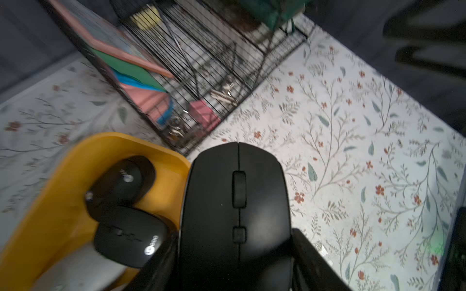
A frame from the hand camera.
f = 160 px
Q1. Is the black mouse near x=125, y=183 more than 1 in wide, edge to edge? (Y/N)
A1. Y.

Q2. Say the depth of the white mouse near x=83, y=272.
A2. 7.1 in.

Q3. What's the distance between the white mouse near x=83, y=272 and the black mouse near x=125, y=183?
A3. 3.7 in.

Q4. How far away does the black mouse near x=125, y=183 sit from the point where this was shot?
A4. 8.6 in.

